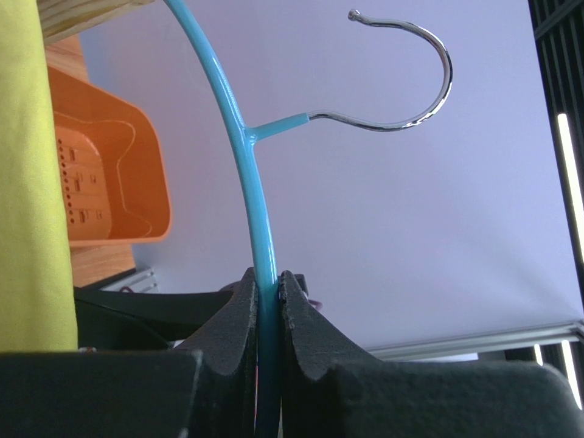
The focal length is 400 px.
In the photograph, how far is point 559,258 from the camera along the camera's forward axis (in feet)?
2.637

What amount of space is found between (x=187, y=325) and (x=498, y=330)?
2.690 feet

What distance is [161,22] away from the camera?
912mm

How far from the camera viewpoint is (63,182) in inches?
29.31

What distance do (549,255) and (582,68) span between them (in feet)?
9.022

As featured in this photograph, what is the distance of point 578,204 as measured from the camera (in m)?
3.244

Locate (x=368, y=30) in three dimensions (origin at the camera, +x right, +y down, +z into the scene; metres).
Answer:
(0.159, -0.391, 0.829)

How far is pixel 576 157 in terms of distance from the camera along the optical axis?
3.152 m

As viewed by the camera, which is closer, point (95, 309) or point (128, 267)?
point (95, 309)

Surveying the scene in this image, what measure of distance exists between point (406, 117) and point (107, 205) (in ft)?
2.188

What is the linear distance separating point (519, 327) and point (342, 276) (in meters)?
0.377

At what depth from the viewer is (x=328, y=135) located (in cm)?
86.5

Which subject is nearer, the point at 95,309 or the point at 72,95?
the point at 95,309

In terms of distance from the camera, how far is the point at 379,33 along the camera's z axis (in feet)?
2.711

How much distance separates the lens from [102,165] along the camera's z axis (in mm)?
853

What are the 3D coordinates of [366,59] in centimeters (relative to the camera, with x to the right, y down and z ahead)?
(15.5, -33.3, 83.6)

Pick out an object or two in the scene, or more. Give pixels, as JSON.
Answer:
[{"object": "blue hanger", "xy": [249, 173]}]

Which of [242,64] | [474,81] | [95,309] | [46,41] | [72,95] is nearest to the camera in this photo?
[95,309]
